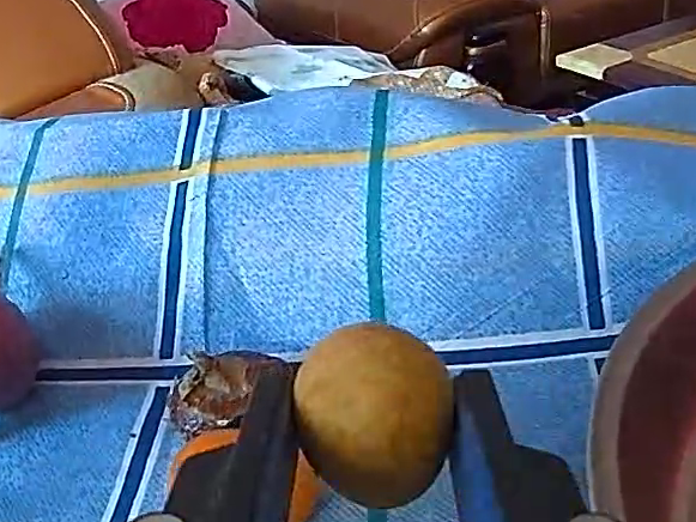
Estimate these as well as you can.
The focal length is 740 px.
[INFO] the small yellow-green fruit @ 368,392 width estimate: 0.02 m
[INFO] the small yellow-green fruit @ 368,392 depth from viewpoint: 0.11 m
